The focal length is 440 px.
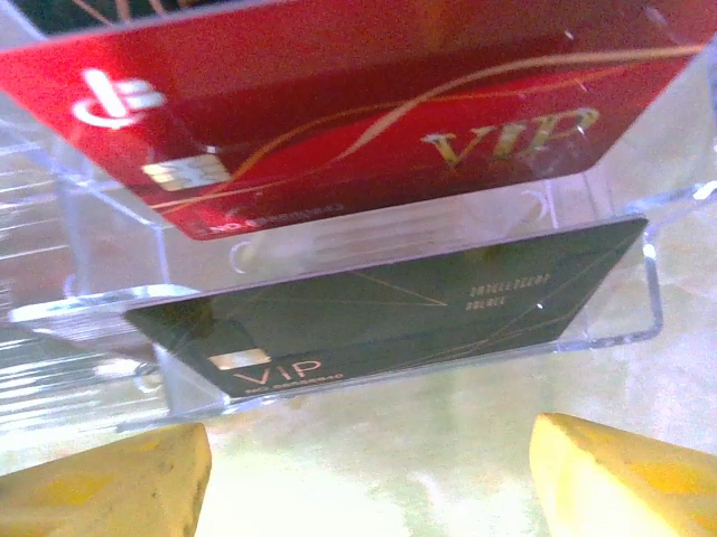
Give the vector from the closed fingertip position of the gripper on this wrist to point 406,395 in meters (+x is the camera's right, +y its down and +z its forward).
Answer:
(0.010, -0.003, 0.024)

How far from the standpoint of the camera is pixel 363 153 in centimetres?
6.6

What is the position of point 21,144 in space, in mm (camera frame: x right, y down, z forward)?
(-95, -35, 120)

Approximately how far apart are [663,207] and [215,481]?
143 mm

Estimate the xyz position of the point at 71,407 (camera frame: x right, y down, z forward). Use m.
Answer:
(-0.079, 0.038, 0.117)

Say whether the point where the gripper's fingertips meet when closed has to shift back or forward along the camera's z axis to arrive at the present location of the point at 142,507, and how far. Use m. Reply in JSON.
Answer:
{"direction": "back", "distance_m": 0.024}

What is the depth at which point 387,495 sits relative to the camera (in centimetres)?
11.6

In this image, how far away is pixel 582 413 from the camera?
116 mm

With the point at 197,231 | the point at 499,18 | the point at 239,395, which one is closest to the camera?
the point at 499,18

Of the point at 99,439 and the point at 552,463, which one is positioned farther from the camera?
the point at 99,439

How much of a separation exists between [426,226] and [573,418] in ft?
0.190

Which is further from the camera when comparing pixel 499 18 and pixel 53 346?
pixel 53 346

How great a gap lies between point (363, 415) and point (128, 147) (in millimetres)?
87

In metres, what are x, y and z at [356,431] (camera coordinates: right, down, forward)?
(-0.001, 0.043, 0.116)

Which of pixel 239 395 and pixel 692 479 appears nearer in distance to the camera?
pixel 692 479

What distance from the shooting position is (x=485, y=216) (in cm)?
11.8

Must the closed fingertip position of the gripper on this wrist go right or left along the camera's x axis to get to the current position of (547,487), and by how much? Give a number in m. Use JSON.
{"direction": "right", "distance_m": 0.036}

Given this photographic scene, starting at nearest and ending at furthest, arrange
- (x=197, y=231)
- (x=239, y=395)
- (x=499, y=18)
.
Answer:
(x=499, y=18) < (x=197, y=231) < (x=239, y=395)

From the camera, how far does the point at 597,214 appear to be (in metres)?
0.118

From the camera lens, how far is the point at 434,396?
11.6 centimetres

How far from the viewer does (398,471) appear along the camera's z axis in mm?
116

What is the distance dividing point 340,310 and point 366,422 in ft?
0.169

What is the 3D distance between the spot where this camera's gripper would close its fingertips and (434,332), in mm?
27

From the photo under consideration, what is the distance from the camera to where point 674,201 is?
0.118 meters

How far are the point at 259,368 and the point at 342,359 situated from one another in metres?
0.018

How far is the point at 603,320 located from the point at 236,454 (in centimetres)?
10.5

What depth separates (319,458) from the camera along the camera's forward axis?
4.57 inches
